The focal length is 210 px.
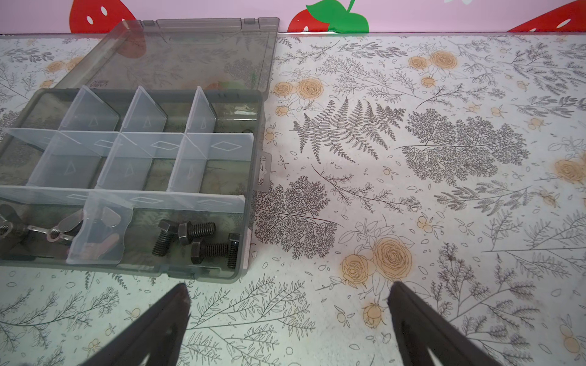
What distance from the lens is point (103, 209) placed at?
0.207 m

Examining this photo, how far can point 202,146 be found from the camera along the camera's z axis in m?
0.238

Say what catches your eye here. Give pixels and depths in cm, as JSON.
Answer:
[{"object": "box", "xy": [250, 222], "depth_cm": 20.2}]

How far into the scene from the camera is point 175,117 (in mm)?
295

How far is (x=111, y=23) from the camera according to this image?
40.2 cm

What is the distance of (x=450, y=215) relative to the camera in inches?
9.00

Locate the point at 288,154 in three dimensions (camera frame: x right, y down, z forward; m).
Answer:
(-0.002, -0.027, 0.269)

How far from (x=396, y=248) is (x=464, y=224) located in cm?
8.1

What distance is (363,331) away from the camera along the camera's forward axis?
0.628ft

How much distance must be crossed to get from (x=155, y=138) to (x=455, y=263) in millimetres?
340

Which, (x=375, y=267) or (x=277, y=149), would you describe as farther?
(x=277, y=149)

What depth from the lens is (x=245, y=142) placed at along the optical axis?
0.751 ft

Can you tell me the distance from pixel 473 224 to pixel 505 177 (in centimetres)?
7.6

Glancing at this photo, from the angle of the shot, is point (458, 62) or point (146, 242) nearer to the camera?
point (146, 242)

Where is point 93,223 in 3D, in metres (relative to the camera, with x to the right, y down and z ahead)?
(-0.184, 0.041, 0.194)

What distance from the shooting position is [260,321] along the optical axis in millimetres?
199

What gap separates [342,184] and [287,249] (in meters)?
0.097

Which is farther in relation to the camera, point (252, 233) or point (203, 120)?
point (203, 120)
